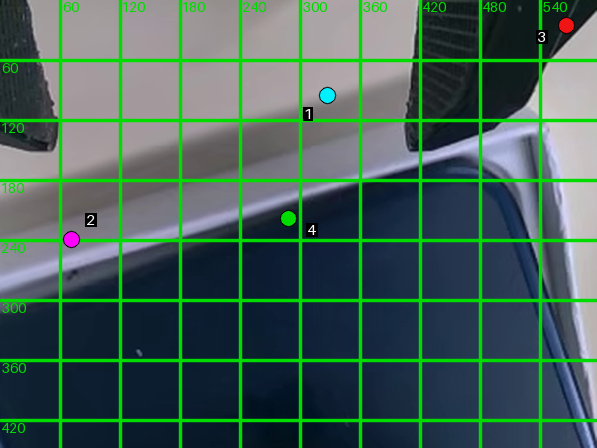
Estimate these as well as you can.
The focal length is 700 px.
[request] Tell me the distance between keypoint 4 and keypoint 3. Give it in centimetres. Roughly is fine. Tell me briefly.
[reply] In the real scene, keypoint 4 and keypoint 3 are separated by 8cm, point to point.
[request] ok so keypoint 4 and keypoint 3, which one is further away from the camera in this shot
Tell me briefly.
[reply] Between keypoint 4 and keypoint 3, the greater distance from the camera belongs to keypoint 4.
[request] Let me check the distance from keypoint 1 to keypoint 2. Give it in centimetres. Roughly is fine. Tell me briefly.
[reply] A string stretched from keypoint 1 to keypoint 2 would measure 6cm.
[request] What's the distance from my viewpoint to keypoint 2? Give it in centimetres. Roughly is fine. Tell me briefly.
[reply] The depth of keypoint 2 is 14cm.
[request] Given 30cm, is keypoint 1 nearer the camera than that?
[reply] Yes.
